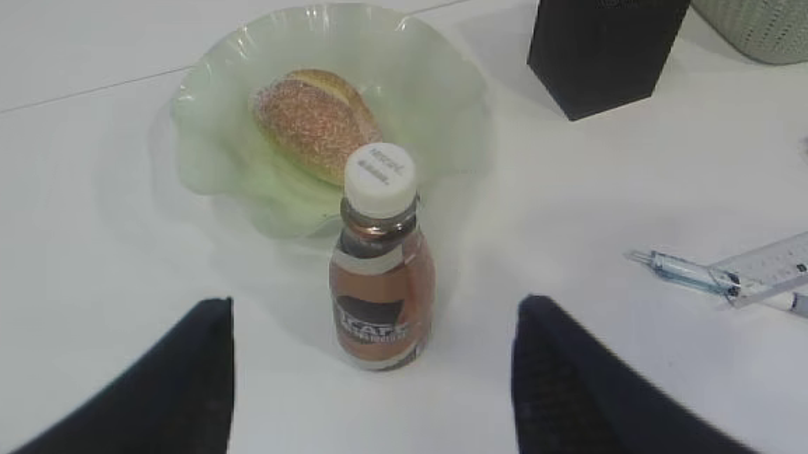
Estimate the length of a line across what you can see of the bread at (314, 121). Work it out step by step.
Actual size ~ 6.5 cm
Edge pixels: (286, 154), (347, 84)
Apparent size = sqrt((347 - 286)**2 + (154 - 84)**2) = 93 px
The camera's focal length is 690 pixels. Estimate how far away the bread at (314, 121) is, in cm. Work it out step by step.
Distance = focal length * actual size / apparent size = 690 * 6.5 / 93 = 48.2 cm
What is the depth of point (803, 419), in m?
0.384
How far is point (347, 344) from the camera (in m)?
0.390
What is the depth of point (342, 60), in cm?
54.2
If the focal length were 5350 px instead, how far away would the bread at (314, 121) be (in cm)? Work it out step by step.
Distance = focal length * actual size / apparent size = 5350 * 6.5 / 93 = 373.9 cm
